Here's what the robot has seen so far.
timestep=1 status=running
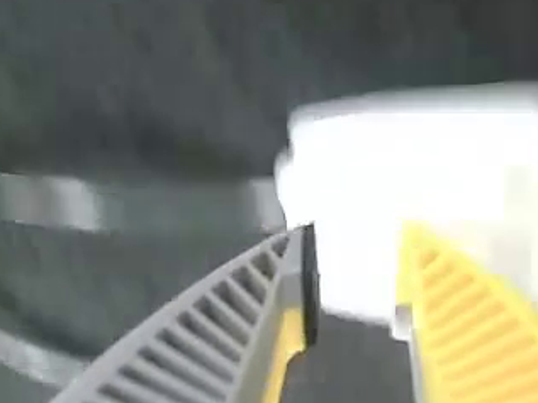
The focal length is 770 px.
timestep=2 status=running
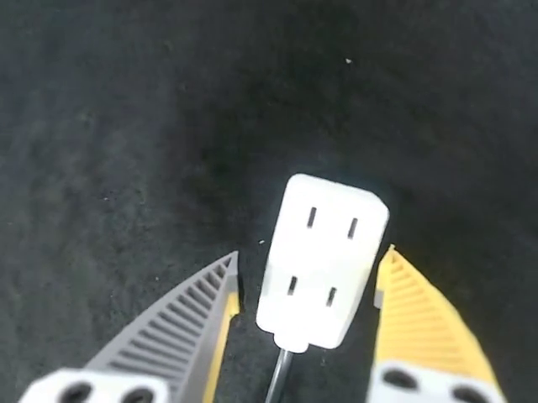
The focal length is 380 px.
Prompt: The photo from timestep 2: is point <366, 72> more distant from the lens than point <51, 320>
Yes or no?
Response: No.

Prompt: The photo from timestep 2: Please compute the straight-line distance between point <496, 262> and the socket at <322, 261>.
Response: 6.9 cm.

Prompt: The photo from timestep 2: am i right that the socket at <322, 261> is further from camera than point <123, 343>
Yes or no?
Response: Yes.

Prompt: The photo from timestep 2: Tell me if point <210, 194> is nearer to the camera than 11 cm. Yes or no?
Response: No.

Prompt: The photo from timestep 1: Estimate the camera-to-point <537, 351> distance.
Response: 9.7 cm.

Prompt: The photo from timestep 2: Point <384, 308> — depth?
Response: 10.3 cm.

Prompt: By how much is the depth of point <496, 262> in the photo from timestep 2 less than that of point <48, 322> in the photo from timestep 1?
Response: 8.6 cm.

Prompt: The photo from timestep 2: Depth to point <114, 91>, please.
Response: 13.6 cm.

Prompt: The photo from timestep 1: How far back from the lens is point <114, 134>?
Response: 19.3 cm.

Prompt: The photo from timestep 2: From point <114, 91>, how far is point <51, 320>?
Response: 9.4 cm.

